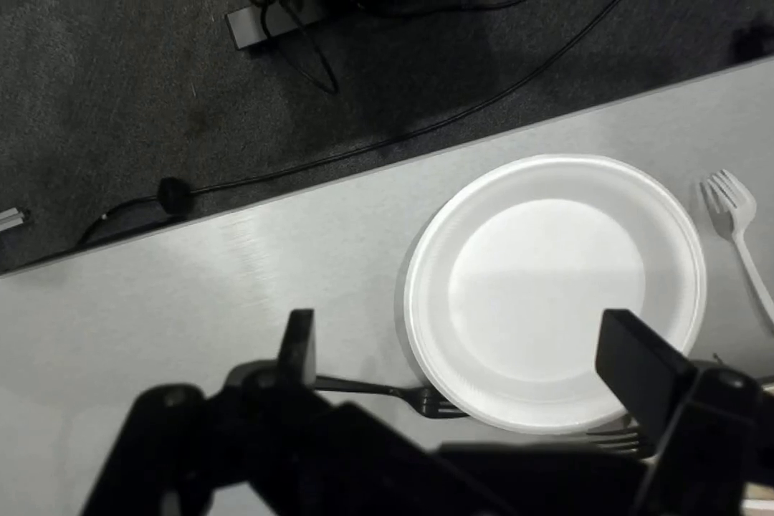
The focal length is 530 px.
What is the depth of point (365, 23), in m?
1.134
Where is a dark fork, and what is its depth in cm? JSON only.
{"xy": [431, 405], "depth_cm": 45.3}
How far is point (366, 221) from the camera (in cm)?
42.2
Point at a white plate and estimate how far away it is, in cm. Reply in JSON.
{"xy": [562, 241], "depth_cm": 41.5}
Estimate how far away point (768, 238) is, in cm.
40.7
